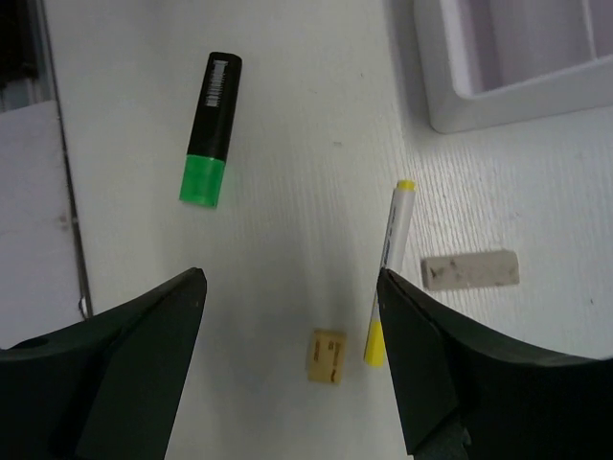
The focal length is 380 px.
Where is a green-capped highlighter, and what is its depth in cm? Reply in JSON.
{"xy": [212, 129], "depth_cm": 25.3}
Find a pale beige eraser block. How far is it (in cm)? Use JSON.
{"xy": [480, 268], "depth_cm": 23.0}
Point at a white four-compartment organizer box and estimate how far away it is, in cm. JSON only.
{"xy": [505, 61], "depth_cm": 22.4}
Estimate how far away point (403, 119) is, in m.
0.25
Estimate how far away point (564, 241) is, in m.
0.23
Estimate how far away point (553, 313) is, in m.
0.23
